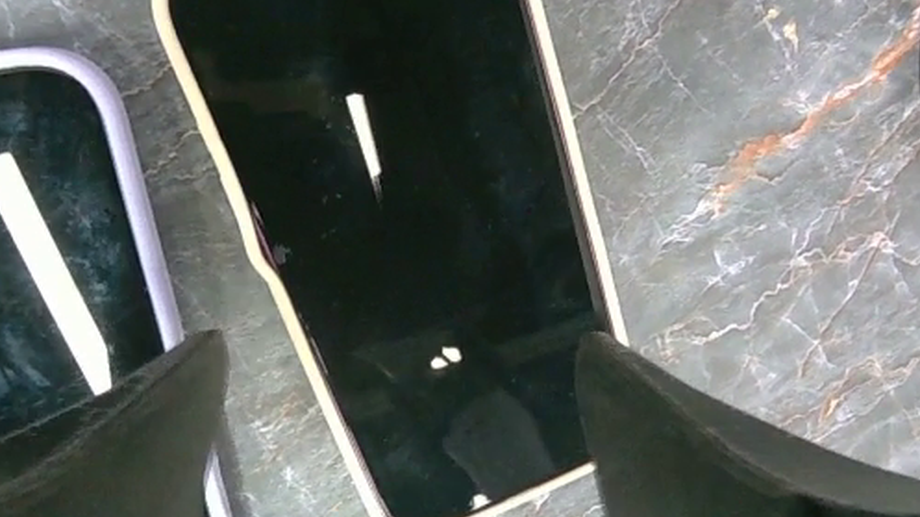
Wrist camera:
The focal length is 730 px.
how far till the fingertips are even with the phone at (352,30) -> ~49 mm
